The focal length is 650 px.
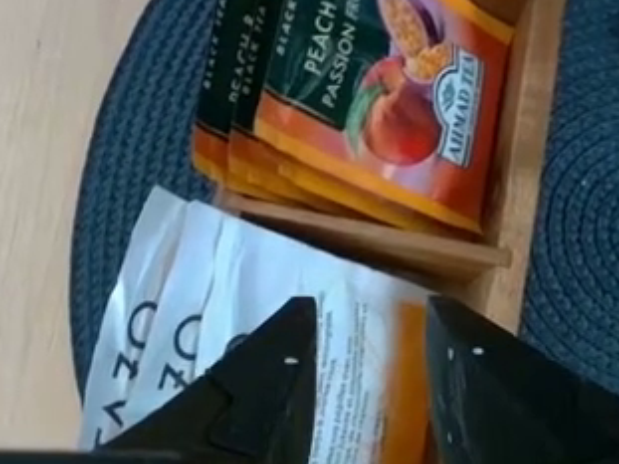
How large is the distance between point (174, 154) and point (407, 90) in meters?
0.089

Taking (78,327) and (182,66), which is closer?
(78,327)

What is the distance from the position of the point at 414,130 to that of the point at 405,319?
0.160 ft

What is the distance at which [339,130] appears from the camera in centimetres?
15.1

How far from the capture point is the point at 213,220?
14.2cm

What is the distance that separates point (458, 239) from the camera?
6.83 inches

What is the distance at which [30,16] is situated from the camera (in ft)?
0.756

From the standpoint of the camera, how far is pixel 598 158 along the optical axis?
0.210 m

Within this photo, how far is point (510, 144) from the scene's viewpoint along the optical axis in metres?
0.165

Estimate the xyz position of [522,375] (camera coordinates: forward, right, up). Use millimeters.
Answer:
(76, 25, -17)

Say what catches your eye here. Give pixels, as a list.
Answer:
- white sachet (223, 347)

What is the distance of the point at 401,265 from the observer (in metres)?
0.168

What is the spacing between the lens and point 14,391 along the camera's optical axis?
20.1cm

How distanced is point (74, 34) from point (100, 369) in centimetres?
14.8

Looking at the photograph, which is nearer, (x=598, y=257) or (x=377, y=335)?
(x=377, y=335)

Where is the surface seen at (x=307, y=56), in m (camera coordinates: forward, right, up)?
(0.145, -0.001, 0.040)

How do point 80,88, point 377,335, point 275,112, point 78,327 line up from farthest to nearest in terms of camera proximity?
point 80,88 → point 78,327 → point 377,335 → point 275,112

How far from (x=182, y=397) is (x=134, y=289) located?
65mm
